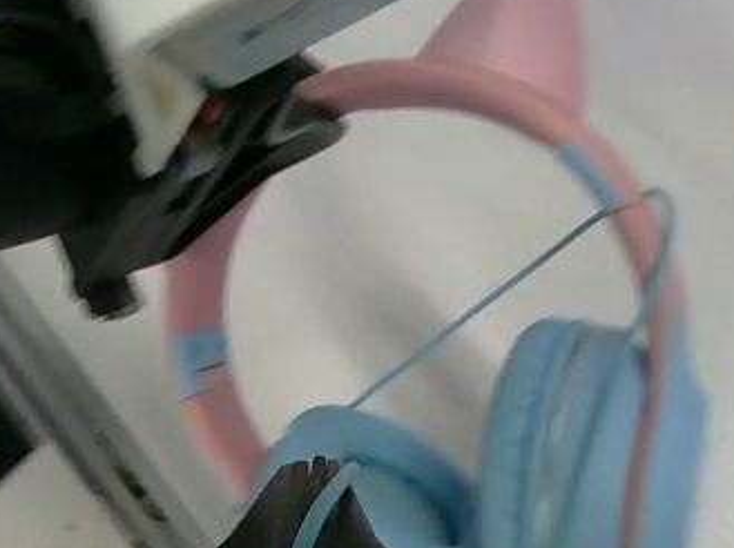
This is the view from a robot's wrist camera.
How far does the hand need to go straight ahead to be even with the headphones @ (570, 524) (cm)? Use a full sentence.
Measured along the approach axis, the fingertips are short of the headphones @ (570, 524) by 4.1 cm.
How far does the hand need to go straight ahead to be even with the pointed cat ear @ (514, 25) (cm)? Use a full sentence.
Measured along the approach axis, the fingertips are short of the pointed cat ear @ (514, 25) by 14.5 cm.
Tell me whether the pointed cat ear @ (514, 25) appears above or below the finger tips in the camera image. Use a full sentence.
In the camera image, the pointed cat ear @ (514, 25) is above the finger tips.
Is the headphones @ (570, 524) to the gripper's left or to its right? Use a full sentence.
To reach the headphones @ (570, 524), the hand has to go right.
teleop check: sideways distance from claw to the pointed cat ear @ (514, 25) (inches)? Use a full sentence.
Taken left-right from the claw, the pointed cat ear @ (514, 25) is located 2.1 in to the right.
